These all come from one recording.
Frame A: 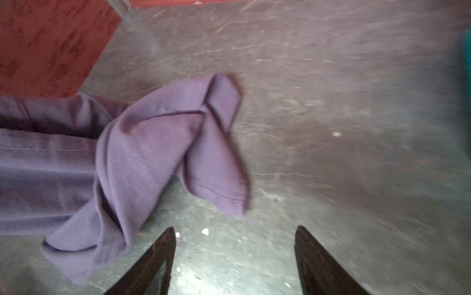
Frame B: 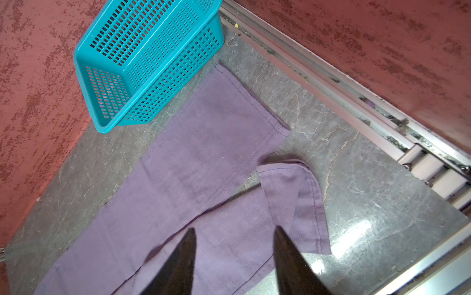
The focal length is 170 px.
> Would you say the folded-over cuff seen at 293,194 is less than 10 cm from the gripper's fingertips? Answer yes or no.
No.
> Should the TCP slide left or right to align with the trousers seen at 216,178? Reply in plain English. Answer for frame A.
Left, no doubt.
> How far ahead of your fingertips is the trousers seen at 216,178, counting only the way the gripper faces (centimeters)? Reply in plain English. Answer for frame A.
Approx. 14.2 cm.
